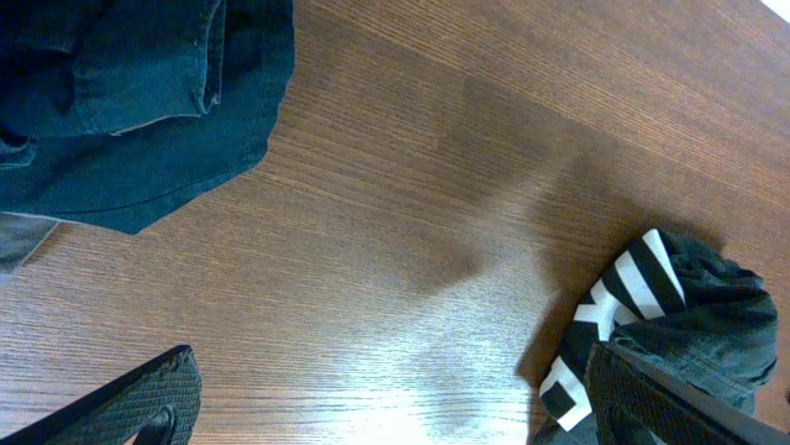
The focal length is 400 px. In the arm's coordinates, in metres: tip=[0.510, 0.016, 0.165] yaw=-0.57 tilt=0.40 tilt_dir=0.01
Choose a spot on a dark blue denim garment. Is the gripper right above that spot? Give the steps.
Dark blue denim garment: at (91, 146)
Spot straight below the gripper: (304, 214)
Error right in the image ≈ -0.083 m
Error up in the image ≈ 0.046 m
Image right, in the arm's axes = (cos(yaw), sin(yaw)) = (cos(-0.57), sin(-0.57)) = (0.842, -0.540)
Image up, in the arm's axes = (-sin(yaw), cos(yaw)) = (0.540, 0.842)
Move = error right × image right + error up × image up = -0.083 × (0.842, -0.540) + 0.046 × (0.540, 0.842) = (-0.045, 0.084) m
New position = tip + move = (0.510, 0.016) + (-0.045, 0.084) = (0.465, 0.100) m
Length of the move = √((-0.045)² + 0.084²) = 0.095 m
Lined up (within 0.02 m)? 0.095 ≥ 0.02, so no
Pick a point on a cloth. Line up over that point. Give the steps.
Cloth: at (681, 307)
Spot straight below the gripper: (304, 214)
Error right in the image ≈ 0.269 m
Error up in the image ≈ -0.075 m
Image right, in the arm's axes = (cos(yaw), sin(yaw)) = (cos(-0.57), sin(-0.57)) = (0.842, -0.540)
Image up, in the arm's axes = (-sin(yaw), cos(yaw)) = (0.540, 0.842)
Move = error right × image right + error up × image up = 0.269 × (0.842, -0.540) + (-0.075) × (0.540, 0.842) = (0.186, -0.208) m
New position = tip + move = (0.510, 0.016) + (0.186, -0.208) = (0.696, -0.192) m
Length of the move = √(0.186² + (-0.208)²) = 0.279 m
Lined up before moving (within 0.02 m)? 0.279 ≥ 0.02, so no
